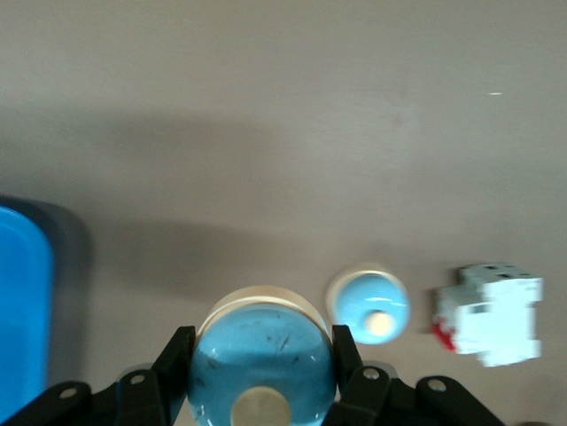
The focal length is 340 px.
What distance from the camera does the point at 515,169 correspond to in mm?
283

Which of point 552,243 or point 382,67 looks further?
point 552,243

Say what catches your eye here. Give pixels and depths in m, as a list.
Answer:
- white breaker block (487, 311): 0.273 m
- pale blue domed bell (264, 368): 0.120 m

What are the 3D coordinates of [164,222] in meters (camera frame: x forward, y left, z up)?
(0.276, 0.098, -0.006)

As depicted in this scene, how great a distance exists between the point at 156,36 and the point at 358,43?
0.15 m

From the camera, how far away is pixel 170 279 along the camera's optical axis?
28.7cm

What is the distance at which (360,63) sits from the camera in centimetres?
25.8

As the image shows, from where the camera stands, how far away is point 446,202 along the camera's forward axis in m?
0.29

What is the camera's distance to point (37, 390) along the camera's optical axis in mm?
269

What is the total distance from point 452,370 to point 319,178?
0.742 ft

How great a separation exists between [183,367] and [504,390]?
34.2cm

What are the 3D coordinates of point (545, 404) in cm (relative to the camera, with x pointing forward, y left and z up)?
(33.9, -25.8, -18.9)

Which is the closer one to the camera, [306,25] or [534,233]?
[306,25]

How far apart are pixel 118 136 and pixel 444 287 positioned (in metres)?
0.30

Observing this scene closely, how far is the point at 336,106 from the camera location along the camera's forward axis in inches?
10.40

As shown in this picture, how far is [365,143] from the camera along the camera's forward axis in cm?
27.2

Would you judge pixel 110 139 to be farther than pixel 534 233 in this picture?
No

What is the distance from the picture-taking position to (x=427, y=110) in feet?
0.88
